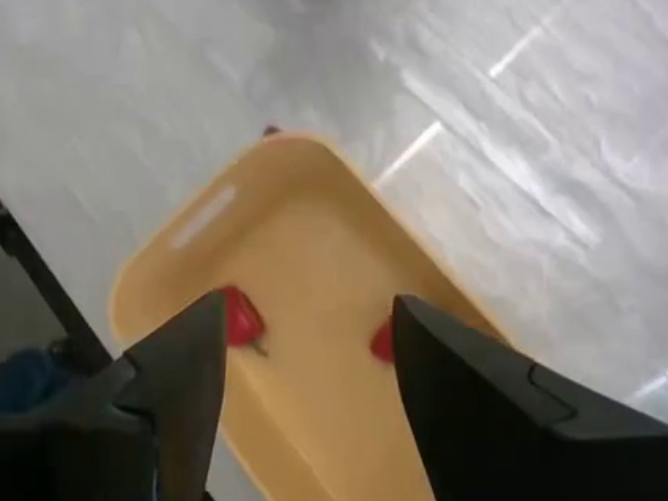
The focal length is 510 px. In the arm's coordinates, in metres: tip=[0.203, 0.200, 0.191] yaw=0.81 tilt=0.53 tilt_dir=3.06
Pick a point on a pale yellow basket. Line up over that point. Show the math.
Pale yellow basket: at (295, 237)
Spot straight below the gripper: (401, 271)
Offset right in the picture ≈ -0.064 m
Offset up in the picture ≈ 0.019 m
Picture right, in the arm's axes = (cos(yaw), sin(yaw)) = (cos(0.81), sin(0.81)) = (0.689, 0.724)
Picture up, in the arm's axes = (-sin(yaw), cos(yaw)) = (-0.724, 0.689)
Move = offset right × picture right + offset up × picture up = -0.064 × (0.689, 0.724) + 0.019 × (-0.724, 0.689) = (-0.058, -0.033) m
Goal = tip + move = (0.203, 0.200) + (-0.058, -0.033) = (0.145, 0.167) m
Length of the move = √((-0.058)² + (-0.033)²) = 0.067 m
Lined up already (within 0.02 m)? 0.067 ≥ 0.02, so no
